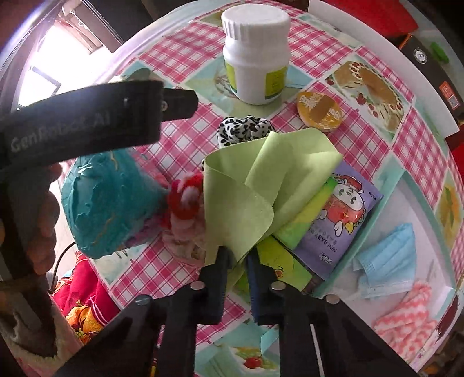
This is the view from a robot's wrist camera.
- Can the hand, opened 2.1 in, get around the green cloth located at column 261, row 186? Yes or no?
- no
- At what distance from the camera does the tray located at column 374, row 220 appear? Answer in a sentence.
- The tray located at column 374, row 220 lies at roughly 4.7 in from the camera.
